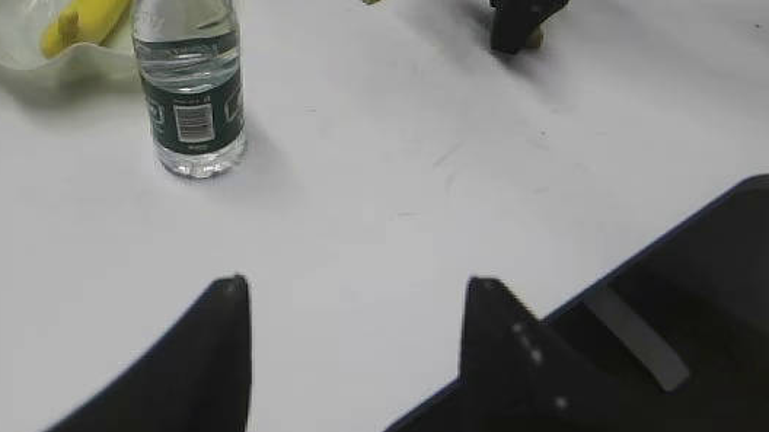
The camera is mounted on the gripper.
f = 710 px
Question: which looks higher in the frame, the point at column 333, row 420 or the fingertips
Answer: the fingertips

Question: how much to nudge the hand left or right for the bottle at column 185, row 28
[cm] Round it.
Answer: 8 cm left

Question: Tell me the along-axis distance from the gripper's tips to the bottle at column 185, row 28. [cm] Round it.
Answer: 27 cm

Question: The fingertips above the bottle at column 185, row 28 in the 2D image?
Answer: no

